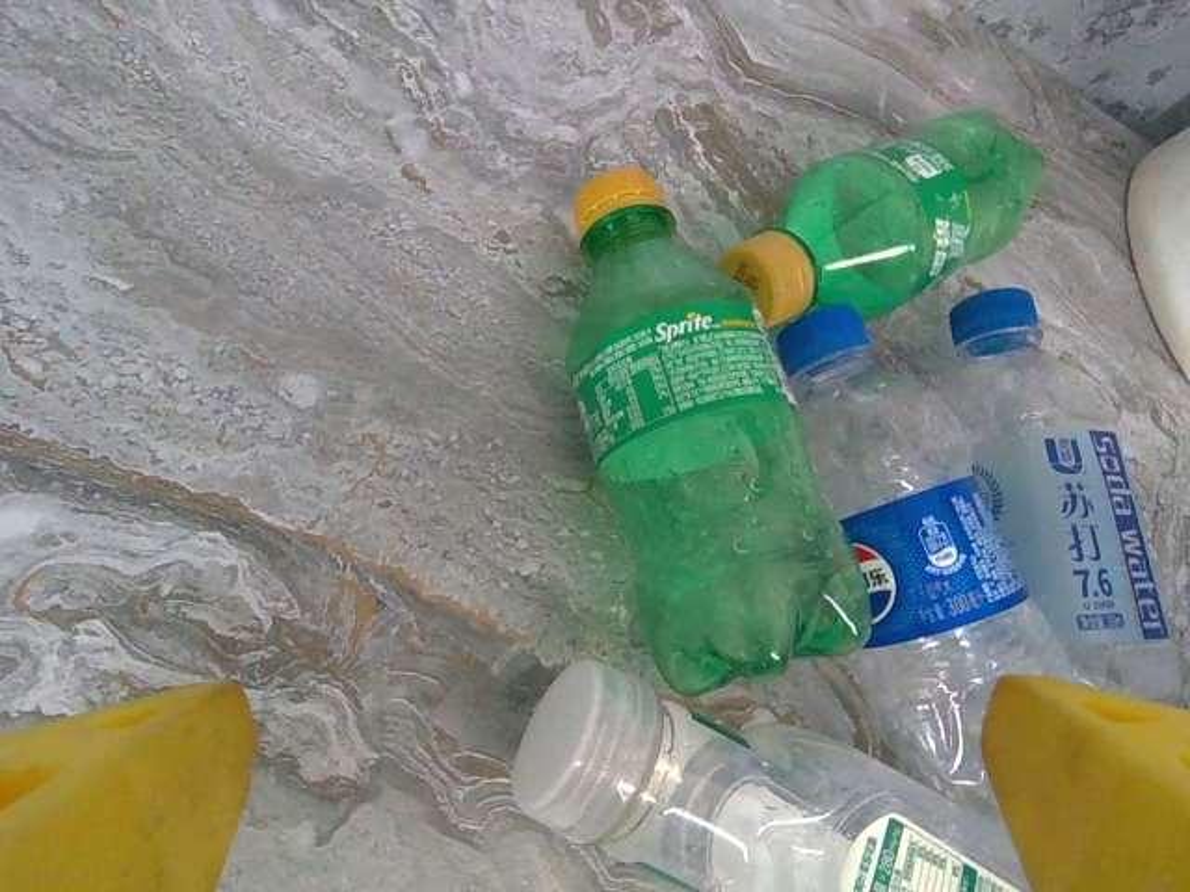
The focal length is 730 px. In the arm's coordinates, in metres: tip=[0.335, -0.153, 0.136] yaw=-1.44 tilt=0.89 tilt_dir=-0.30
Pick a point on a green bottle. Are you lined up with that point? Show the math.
Green bottle: at (698, 484)
Going straight down, the gripper lands at: (410, 712)
Offset right in the picture ≈ 0.057 m
Offset up in the picture ≈ 0.056 m
Picture right, in the arm's axes = (cos(yaw), sin(yaw)) = (cos(-1.44), sin(-1.44)) = (0.130, -0.991)
Picture up, in the arm's axes = (-sin(yaw), cos(yaw)) = (0.991, 0.130)
Move = offset right × picture right + offset up × picture up = 0.057 × (0.130, -0.991) + 0.056 × (0.991, 0.130) = (0.063, -0.049) m
New position = tip + move = (0.335, -0.153) + (0.063, -0.049) = (0.398, -0.202) m
Length of the move = √(0.063² + (-0.049)²) = 0.080 m
Lined up (within 0.02 m)? 0.080 ≥ 0.02, so no
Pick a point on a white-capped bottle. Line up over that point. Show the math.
White-capped bottle: at (744, 809)
Going straight down, the gripper lands at: (410, 712)
Offset right in the picture ≈ 0.073 m
Offset up in the picture ≈ -0.023 m
Picture right, in the arm's axes = (cos(yaw), sin(yaw)) = (cos(-1.44), sin(-1.44)) = (0.130, -0.991)
Picture up, in the arm's axes = (-sin(yaw), cos(yaw)) = (0.991, 0.130)
Move = offset right × picture right + offset up × picture up = 0.073 × (0.130, -0.991) + (-0.023) × (0.991, 0.130) = (-0.013, -0.075) m
New position = tip + move = (0.335, -0.153) + (-0.013, -0.075) = (0.322, -0.228) m
Length of the move = √((-0.013)² + (-0.075)²) = 0.076 m
Lined up to begin with (within 0.02 m)? 0.076 ≥ 0.02, so no
